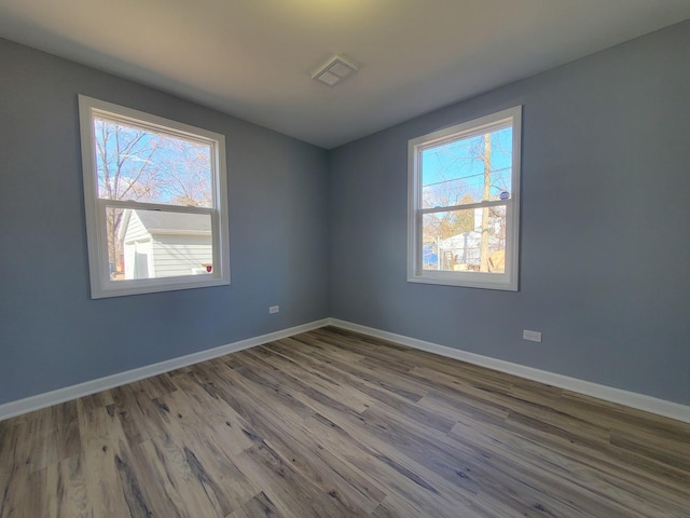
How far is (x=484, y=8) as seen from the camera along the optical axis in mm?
1679

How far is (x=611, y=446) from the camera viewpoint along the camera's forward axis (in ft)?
5.20

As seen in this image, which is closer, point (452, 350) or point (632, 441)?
point (632, 441)

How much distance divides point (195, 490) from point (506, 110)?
3.62 metres

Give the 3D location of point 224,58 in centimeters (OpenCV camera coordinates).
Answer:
(-98, -162, 211)

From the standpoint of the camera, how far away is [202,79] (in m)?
2.37

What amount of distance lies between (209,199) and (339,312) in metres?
2.39

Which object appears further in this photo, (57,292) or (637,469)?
(57,292)

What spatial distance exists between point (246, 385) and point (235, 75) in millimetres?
2769

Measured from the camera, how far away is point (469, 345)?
275 centimetres

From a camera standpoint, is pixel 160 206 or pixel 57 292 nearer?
pixel 57 292

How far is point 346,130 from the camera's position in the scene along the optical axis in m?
3.43

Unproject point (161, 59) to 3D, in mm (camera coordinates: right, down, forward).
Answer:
(-1492, -1615, 2113)

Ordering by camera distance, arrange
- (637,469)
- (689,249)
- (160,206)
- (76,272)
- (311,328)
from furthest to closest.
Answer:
(311,328)
(160,206)
(76,272)
(689,249)
(637,469)

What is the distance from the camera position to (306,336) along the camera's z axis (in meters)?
3.65

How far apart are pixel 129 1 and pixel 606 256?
377 centimetres

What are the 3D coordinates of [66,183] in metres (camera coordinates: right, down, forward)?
(-2.25, -0.60, 2.10)

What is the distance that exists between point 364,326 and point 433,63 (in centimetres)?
307

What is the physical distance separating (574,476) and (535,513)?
40 cm

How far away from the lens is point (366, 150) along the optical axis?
11.9 ft

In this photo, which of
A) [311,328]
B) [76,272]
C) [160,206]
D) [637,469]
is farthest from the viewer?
[311,328]

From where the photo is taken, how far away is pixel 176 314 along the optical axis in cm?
267

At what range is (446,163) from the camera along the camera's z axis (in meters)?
2.97
